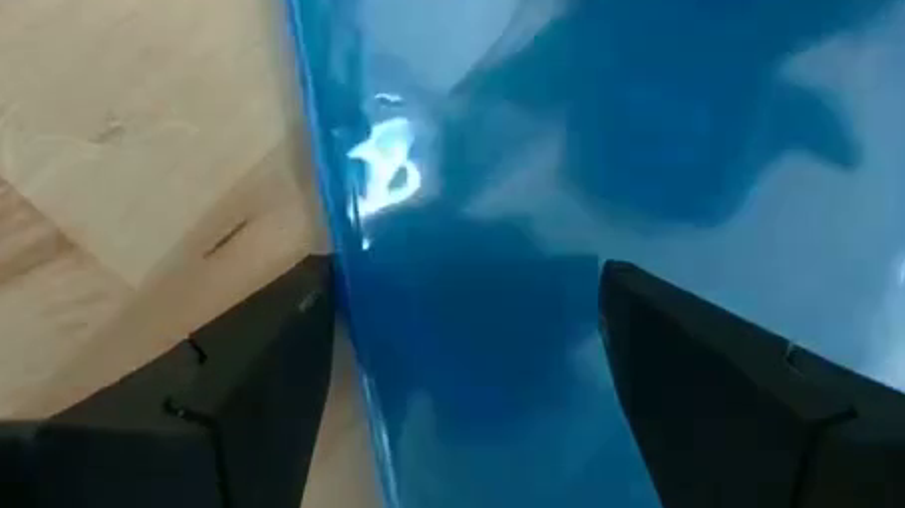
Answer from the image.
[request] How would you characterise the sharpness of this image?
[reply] The image is rather soft and somewhat blurry.
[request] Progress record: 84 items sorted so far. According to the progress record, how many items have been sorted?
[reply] 84 items
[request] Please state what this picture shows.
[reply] The picture shows a close-up view of a glossy blue object with a straight edge on a light wooden surface, with two dark gripper fingers in the foreground.
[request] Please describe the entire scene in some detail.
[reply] A shiny, smooth blue object lies on a pale wood-grained surface, which is visible on the left. Two black gripper fingers extend in from the lower left and lower right. The blue surface carries dark shadows or reflections and a bright white highlight near its left edge.
[request] Hey, is the point at (x=626, y=52) within 3 centimetres of your fingertips right now? True or false?
[reply] False.
